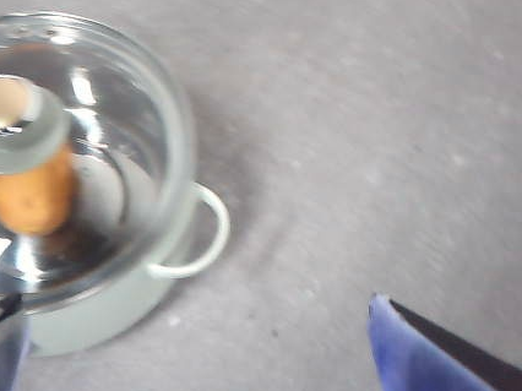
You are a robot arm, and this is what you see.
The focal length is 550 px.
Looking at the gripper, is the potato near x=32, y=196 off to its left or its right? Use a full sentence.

In this image, the potato near x=32, y=196 sits on the gripper's left.

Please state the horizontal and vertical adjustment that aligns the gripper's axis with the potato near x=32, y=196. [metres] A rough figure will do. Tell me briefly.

Go 0.12 meters left and 0.07 meters down.

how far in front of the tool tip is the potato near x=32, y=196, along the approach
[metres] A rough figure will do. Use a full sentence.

Along where the gripper points, the separation between its tips and the potato near x=32, y=196 is 0.27 meters.

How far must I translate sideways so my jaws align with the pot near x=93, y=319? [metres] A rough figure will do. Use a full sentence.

Relative to the jaws, the side-to-side position of the pot near x=93, y=319 is 0.07 meters left.

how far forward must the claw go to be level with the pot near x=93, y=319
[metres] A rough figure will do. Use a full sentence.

In the gripper's forward direction, the gap from the tips to the pot near x=93, y=319 measures 0.21 meters.

